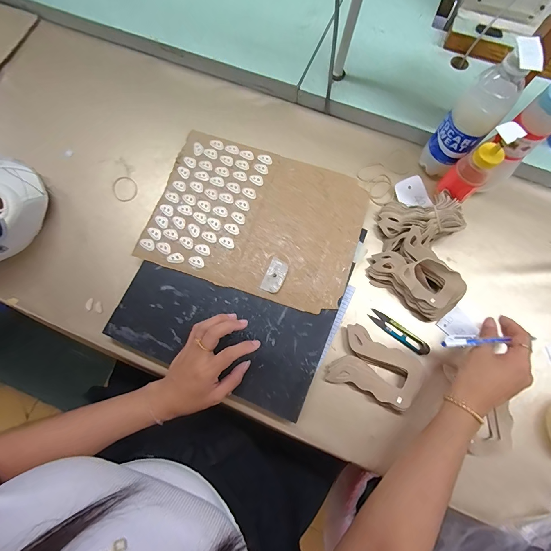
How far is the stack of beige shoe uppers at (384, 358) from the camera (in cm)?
42.8
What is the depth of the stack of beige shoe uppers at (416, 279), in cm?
45.3
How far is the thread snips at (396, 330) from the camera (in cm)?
44.8
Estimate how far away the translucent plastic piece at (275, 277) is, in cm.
44.5
